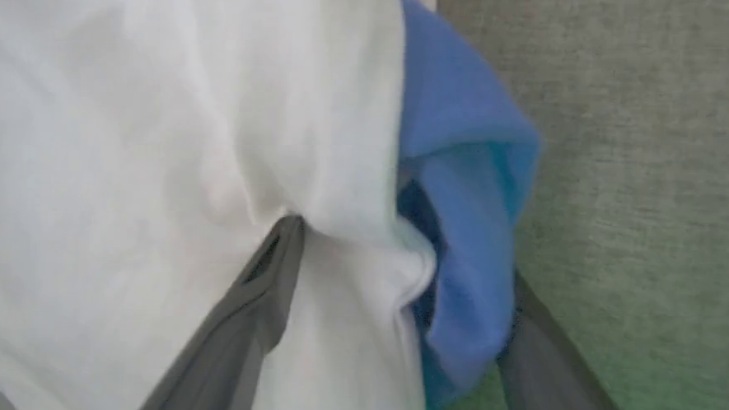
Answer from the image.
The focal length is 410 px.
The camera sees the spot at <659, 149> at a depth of 0.079 m.
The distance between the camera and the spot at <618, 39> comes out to 0.082 m.
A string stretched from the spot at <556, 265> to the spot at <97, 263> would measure 0.143 m.
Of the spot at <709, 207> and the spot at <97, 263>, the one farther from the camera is the spot at <97, 263>.
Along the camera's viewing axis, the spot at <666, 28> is 0.079 m out.
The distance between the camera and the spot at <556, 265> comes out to 0.087 m.
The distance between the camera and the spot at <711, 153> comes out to 0.075 m.
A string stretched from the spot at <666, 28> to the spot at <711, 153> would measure 0.028 m.
